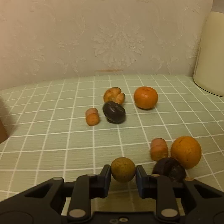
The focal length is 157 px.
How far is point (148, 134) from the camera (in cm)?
23.6
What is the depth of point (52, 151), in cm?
20.2
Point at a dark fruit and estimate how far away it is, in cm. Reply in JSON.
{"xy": [169, 170], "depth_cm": 16.0}
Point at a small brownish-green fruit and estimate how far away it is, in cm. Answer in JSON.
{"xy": [123, 169], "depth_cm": 14.3}
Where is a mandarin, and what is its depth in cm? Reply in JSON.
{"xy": [145, 97], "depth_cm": 26.2}
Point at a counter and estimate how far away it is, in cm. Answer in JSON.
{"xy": [44, 140], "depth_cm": 21.6}
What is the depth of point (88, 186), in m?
0.09
